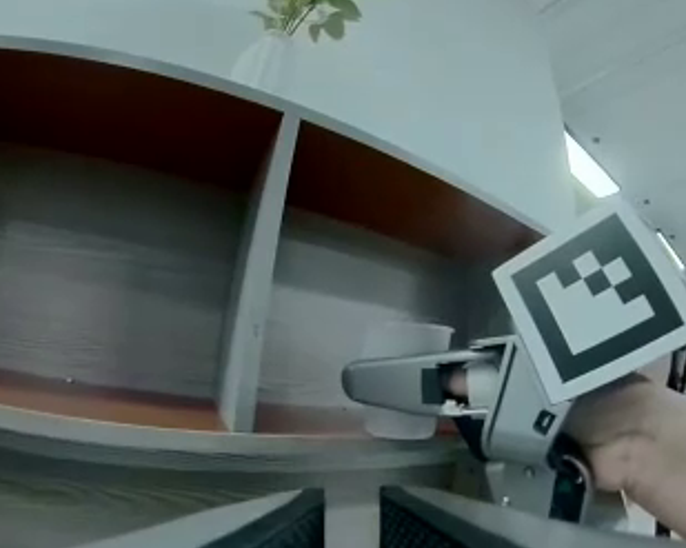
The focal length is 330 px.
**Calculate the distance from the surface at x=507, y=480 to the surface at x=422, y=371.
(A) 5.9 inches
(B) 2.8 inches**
(B) 2.8 inches

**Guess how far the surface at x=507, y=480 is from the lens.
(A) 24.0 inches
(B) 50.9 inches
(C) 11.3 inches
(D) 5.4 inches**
(D) 5.4 inches

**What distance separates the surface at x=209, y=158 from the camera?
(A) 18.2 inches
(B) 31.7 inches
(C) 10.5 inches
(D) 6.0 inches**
(C) 10.5 inches

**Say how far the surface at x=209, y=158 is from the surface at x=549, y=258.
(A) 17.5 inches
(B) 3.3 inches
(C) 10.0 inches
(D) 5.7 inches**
(C) 10.0 inches

